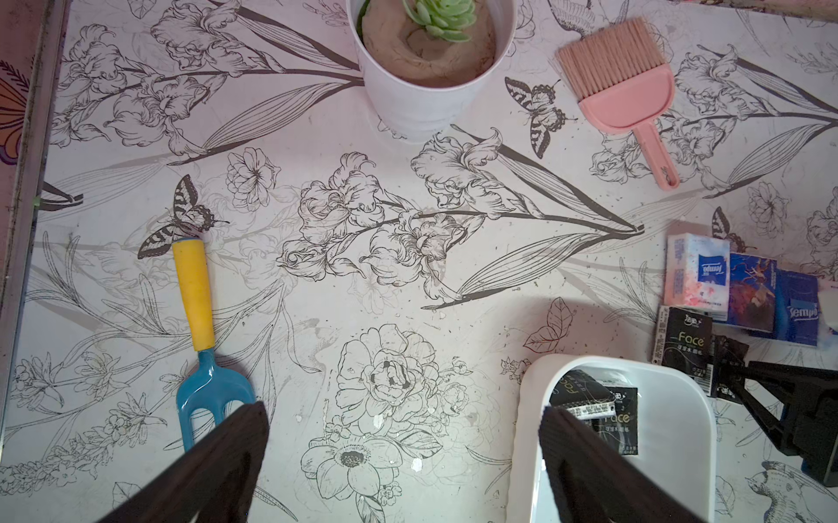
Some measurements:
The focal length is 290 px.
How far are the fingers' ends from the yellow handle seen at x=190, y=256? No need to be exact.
11 inches
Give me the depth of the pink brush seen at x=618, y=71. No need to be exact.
14 inches
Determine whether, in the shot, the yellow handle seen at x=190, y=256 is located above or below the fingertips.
above
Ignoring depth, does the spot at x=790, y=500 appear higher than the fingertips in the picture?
no
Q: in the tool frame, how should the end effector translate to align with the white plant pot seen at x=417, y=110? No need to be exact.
right 0 inches, up 3 inches
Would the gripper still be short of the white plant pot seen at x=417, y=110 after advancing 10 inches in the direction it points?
no
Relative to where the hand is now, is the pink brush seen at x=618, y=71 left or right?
right
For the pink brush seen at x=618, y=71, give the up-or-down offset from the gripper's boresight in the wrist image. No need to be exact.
up 5 inches
